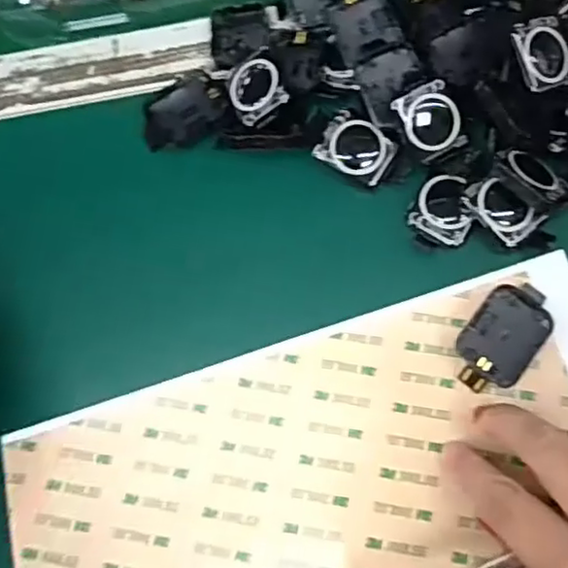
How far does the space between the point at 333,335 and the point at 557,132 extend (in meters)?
0.15

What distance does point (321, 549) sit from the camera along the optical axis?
0.30 meters

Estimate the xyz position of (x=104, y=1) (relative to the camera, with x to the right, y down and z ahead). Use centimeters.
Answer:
(-10.2, -16.7, 37.6)

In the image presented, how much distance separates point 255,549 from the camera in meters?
0.31

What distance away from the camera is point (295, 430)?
0.32 m

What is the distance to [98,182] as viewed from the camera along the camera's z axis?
0.37 meters

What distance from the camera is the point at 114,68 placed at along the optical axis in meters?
0.37

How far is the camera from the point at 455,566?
29.2cm

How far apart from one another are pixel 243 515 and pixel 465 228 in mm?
165

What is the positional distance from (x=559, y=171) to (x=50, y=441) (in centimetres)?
27.5

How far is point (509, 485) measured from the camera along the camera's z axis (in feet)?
0.85

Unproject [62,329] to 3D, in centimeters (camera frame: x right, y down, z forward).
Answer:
(-11.3, 2.0, 37.9)

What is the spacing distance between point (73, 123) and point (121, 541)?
0.21 m

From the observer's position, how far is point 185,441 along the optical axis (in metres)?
0.33

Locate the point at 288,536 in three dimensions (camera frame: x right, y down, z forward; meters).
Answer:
(0.006, 0.107, 0.309)

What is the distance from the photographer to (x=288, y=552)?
30.7 cm

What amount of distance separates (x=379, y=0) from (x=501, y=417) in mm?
216

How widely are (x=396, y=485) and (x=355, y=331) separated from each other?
70mm
